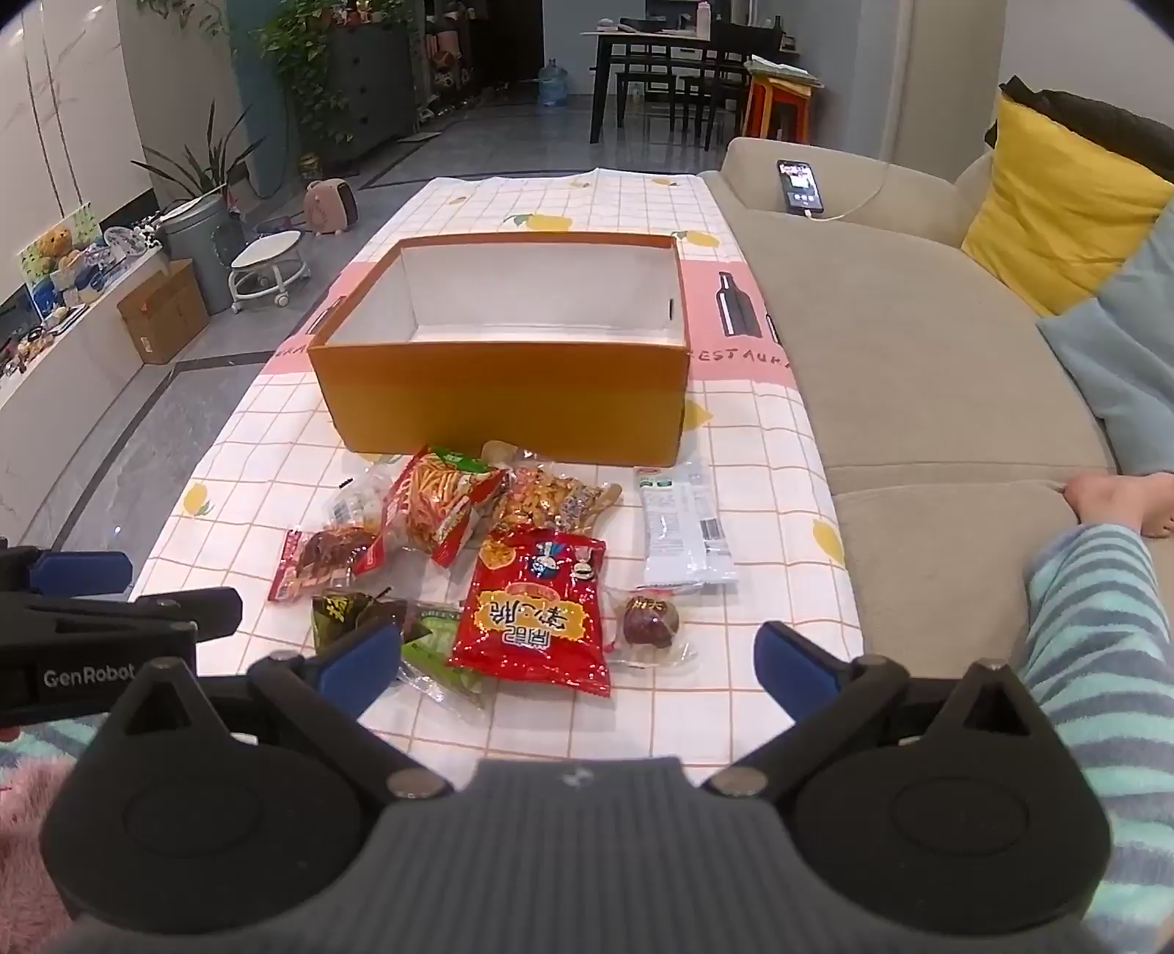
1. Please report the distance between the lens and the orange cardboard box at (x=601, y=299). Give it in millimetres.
roughly 553 mm
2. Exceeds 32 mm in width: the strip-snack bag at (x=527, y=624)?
yes
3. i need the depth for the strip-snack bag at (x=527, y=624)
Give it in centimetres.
roughly 30 cm
